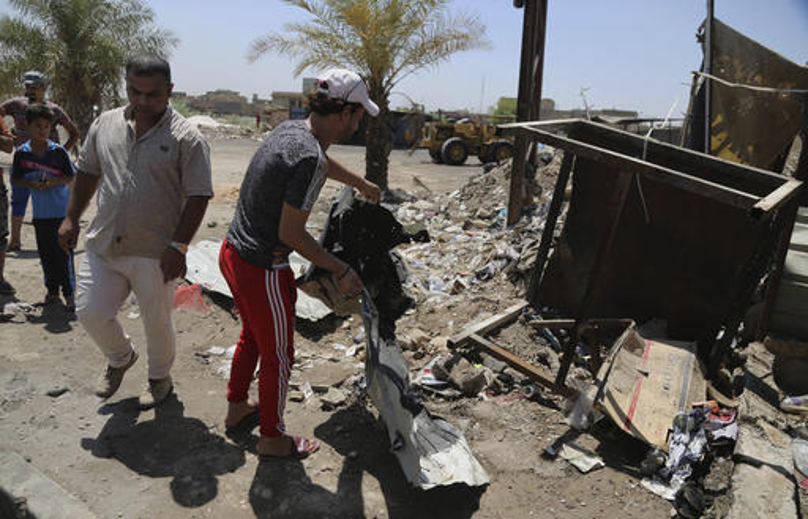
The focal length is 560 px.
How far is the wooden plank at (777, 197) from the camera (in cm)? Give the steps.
Edges: (759, 210), (801, 181)
Actual size ≈ 21.0 cm
Size in pixels = √((801 − 759)² + (210 − 181)²) = 51 px
Distance from the camera = focal length × actual size / size in pixels = 560 × 21.0 / 51 = 230.6 cm
